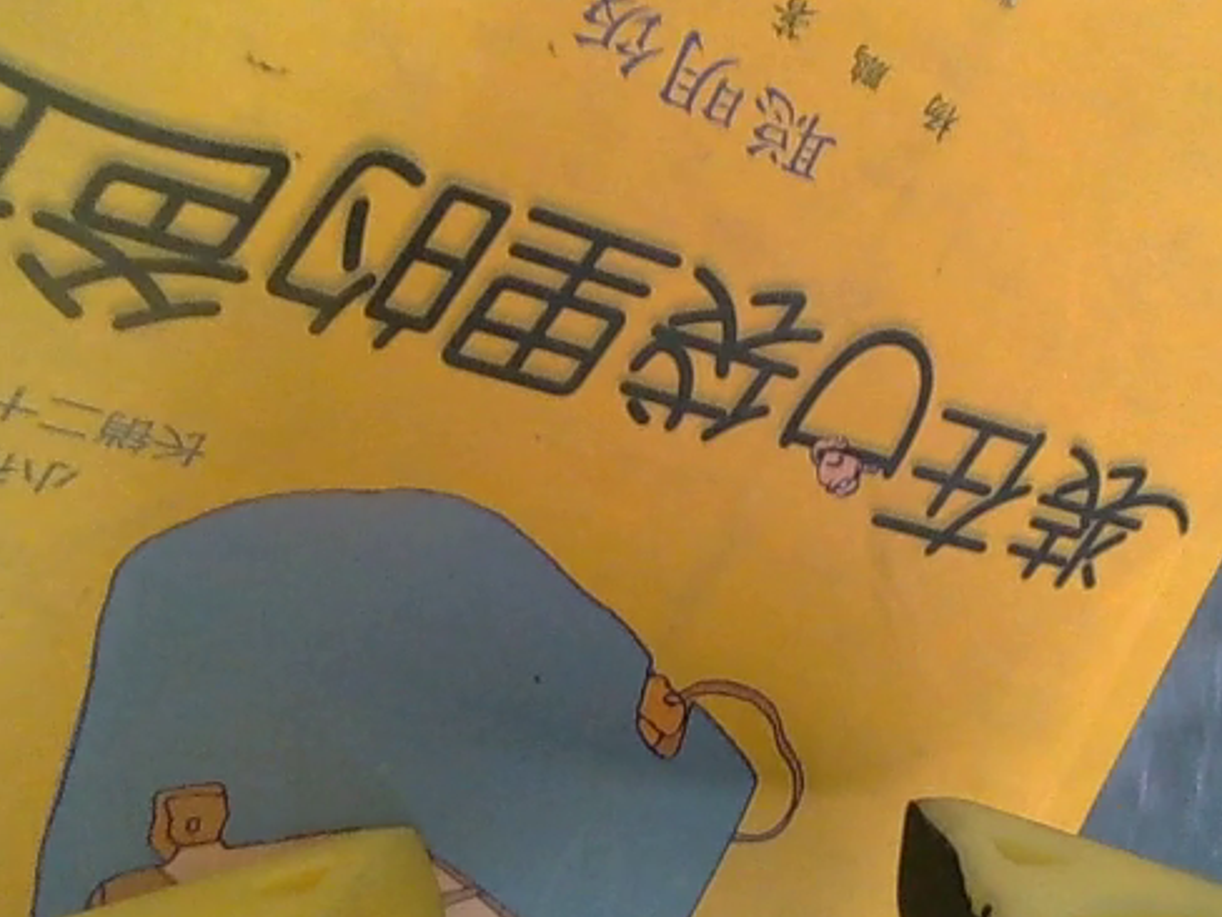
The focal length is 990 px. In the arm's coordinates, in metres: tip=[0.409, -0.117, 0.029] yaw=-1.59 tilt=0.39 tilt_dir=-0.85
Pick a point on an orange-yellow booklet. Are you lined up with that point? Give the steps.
Orange-yellow booklet: at (619, 389)
Where the gripper would land: (650, 843)
Offset right in the picture ≈ -0.002 m
Offset up in the picture ≈ 0.044 m
Picture right, in the arm's axes = (cos(yaw), sin(yaw)) = (cos(-1.59), sin(-1.59)) = (-0.019, -1.000)
Picture up, in the arm's axes = (-sin(yaw), cos(yaw)) = (1.000, -0.019)
Move = offset right × picture right + offset up × picture up = -0.002 × (-0.019, -1.000) + 0.044 × (1.000, -0.019) = (0.044, 0.001) m
New position = tip + move = (0.409, -0.117) + (0.044, 0.001) = (0.453, -0.116) m
Length of the move = √(0.044² + 0.001²) = 0.044 m
Lined up (within 0.02 m)? 0.044 ≥ 0.02, so no
